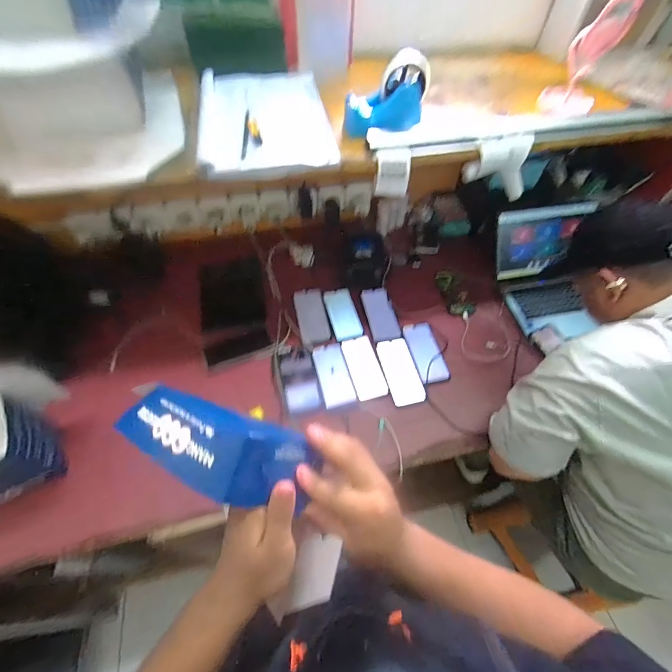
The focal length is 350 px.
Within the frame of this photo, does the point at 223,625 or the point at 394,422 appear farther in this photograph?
the point at 394,422

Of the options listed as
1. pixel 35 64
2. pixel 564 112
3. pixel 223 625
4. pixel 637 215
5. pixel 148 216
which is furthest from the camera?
pixel 148 216

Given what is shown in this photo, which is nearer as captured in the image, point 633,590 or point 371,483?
point 371,483

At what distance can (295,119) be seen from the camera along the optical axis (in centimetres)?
62.0

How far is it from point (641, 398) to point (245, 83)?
2.951 ft

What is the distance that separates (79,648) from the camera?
1.111m

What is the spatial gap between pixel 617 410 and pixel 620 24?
2.274 ft

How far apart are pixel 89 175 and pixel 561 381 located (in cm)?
88.6

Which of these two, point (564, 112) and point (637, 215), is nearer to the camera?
point (637, 215)

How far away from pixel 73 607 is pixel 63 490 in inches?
27.18

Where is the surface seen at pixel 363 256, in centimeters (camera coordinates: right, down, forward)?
(7.7, -21.9, 96.7)

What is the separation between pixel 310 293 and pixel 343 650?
78.2 centimetres

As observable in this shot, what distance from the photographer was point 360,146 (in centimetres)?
60.9

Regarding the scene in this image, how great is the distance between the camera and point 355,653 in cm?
27.3

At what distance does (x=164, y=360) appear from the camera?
0.877m

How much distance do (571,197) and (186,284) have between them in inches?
44.81

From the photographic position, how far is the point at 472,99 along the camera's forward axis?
727mm

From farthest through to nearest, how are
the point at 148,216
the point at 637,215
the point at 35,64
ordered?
1. the point at 148,216
2. the point at 637,215
3. the point at 35,64

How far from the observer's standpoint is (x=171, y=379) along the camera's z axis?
2.763 feet

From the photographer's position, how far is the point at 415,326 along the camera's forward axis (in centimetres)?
91.8

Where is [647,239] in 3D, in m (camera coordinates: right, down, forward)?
(0.568, -0.175, 0.618)

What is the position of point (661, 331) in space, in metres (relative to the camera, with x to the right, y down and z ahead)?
(0.537, -0.008, 0.562)

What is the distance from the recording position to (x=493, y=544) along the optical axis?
1262 mm
